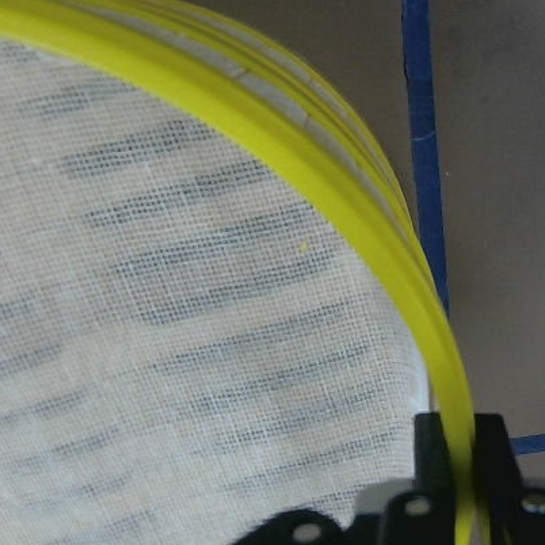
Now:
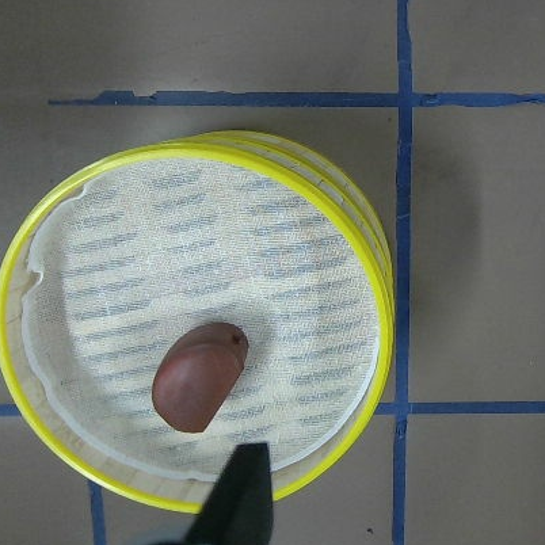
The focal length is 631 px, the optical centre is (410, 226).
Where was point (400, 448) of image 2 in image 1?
hidden
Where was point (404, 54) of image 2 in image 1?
out of view
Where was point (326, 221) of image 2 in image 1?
[267, 176]
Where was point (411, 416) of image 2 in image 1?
hidden
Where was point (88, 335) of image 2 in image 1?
out of view
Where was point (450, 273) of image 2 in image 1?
[515, 230]
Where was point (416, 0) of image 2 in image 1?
out of view
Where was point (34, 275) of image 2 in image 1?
out of view
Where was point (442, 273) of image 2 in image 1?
[501, 232]
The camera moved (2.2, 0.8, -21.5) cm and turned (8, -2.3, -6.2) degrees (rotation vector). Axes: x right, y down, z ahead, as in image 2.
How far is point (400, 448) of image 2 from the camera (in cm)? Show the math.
Match in image 1: hidden, so can't triangulate
Depth ≈ 50.2 cm
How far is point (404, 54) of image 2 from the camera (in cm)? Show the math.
Match in image 1: out of view, so can't triangulate
Depth ≈ 43.8 cm
